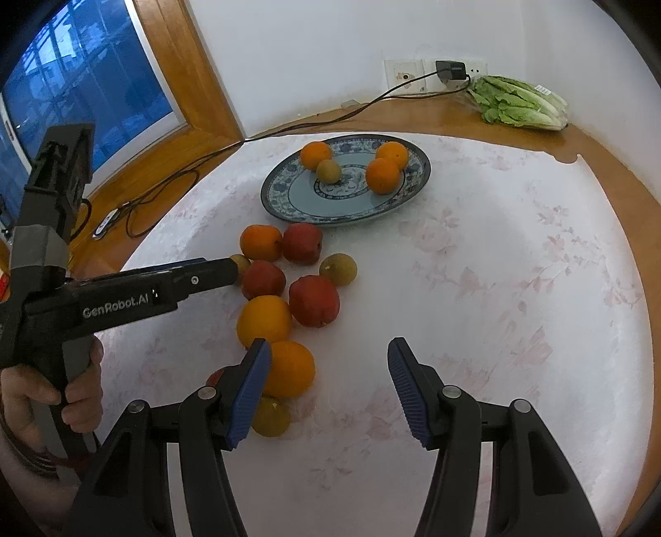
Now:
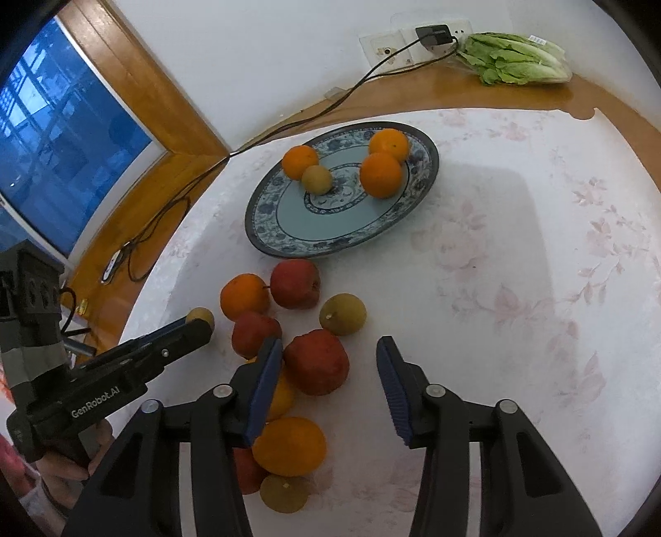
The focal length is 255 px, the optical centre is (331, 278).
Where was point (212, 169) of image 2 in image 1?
[225, 150]
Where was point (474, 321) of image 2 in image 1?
[442, 289]
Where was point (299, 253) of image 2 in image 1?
[308, 221]
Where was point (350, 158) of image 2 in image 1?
[358, 160]
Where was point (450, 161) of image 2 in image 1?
[439, 176]
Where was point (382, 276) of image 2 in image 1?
[372, 249]
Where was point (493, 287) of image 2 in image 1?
[459, 268]
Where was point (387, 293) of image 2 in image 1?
[375, 262]
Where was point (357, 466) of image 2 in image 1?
[337, 395]
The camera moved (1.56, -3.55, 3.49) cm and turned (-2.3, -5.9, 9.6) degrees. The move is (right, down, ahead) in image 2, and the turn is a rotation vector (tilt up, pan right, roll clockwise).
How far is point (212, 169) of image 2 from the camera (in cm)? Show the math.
Match in image 1: (225, 150)
Lens distortion: too large to triangulate
Depth by eye: about 44.1 cm
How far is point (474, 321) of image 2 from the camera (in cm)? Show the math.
Match in image 1: (442, 289)
Lens distortion: too large to triangulate
Depth by eye: about 11.7 cm
